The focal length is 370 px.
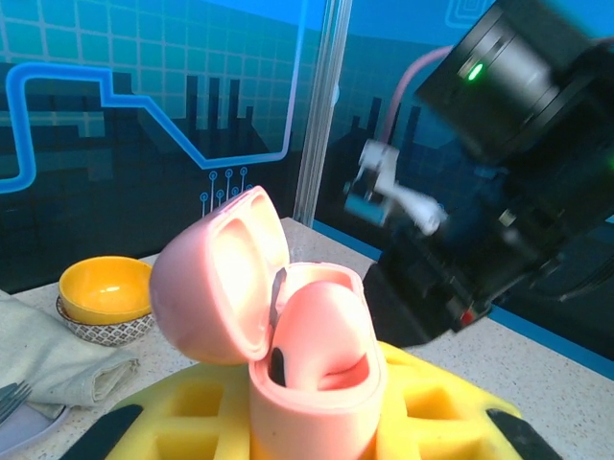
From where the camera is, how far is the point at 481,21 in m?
0.17

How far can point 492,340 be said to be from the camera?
566mm

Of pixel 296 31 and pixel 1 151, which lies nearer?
pixel 1 151

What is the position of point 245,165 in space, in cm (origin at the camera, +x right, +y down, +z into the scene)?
(-12.3, -12.7, 74.1)

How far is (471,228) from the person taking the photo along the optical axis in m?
0.21

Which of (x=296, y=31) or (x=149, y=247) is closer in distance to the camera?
(x=149, y=247)

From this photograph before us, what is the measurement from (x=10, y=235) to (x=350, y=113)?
624mm

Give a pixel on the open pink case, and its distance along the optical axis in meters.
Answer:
[317,355], 0.053 meters

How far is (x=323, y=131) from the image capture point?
82.7cm

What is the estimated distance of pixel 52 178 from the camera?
0.49 m

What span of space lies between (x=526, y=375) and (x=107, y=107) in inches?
26.86

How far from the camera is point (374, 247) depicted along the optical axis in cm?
82.5

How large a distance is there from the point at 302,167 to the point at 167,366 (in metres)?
0.55

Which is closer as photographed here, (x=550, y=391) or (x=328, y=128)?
(x=550, y=391)

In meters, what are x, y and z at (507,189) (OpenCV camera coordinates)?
(0.114, -0.023, 0.211)

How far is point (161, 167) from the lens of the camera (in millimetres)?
605

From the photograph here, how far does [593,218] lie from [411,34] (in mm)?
600

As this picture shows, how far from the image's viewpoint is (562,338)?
61.8 cm
